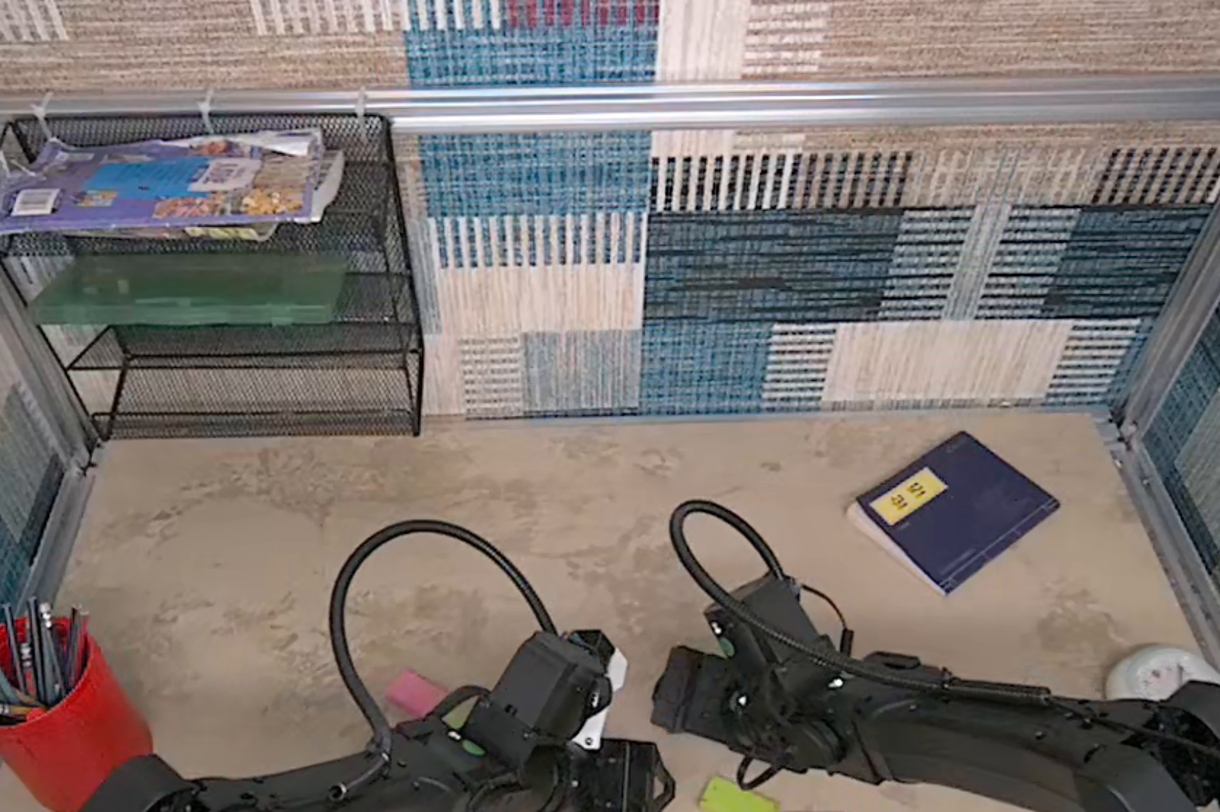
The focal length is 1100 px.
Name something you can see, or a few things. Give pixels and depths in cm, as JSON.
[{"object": "dark blue notebook", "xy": [958, 505], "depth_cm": 114.8}, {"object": "black wire shelf rack", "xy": [188, 275], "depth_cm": 103.9}, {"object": "green tray in rack", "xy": [229, 290], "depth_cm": 102.6}, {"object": "colourful magazine on rack", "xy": [240, 184], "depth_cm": 84.3}]
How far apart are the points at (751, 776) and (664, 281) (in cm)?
53.2
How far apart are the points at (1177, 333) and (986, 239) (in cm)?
25.1
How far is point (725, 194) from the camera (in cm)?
106.6
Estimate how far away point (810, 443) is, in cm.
121.5
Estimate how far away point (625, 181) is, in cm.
104.9
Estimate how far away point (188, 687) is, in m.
1.030
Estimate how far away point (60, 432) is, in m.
1.227
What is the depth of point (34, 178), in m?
0.857
